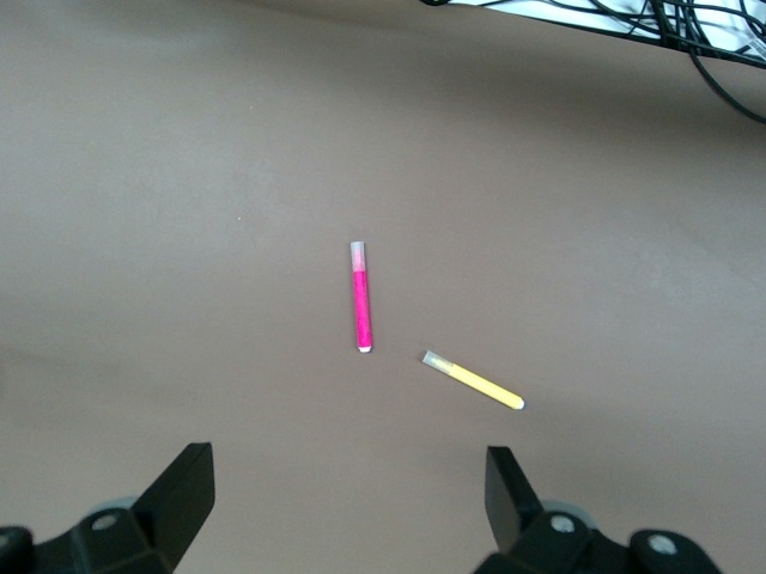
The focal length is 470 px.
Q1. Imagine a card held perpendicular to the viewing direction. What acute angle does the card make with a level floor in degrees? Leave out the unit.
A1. 2

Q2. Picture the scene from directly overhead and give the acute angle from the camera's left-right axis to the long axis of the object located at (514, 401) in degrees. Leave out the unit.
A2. 27

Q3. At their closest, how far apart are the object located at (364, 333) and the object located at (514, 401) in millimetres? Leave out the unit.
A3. 63

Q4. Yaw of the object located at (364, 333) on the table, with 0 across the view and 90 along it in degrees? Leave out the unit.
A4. 85

